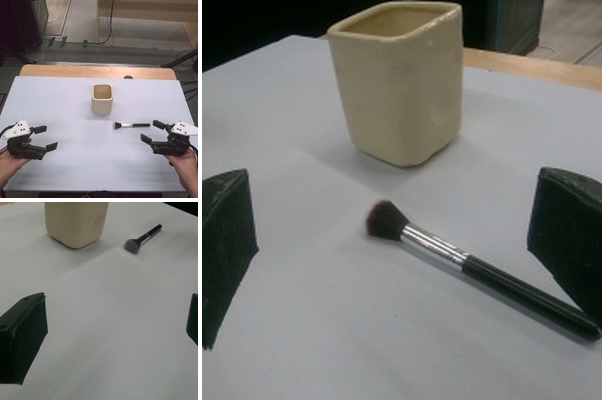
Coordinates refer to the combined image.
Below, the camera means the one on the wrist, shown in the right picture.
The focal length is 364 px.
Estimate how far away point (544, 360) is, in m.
0.168
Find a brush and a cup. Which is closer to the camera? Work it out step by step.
Brush: at (469, 264), depth ≈ 20.8 cm
Cup: at (400, 79), depth ≈ 24.7 cm
Depths: 20.8 < 24.7
Answer: brush
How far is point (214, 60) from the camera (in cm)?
69.6
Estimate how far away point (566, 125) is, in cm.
31.2
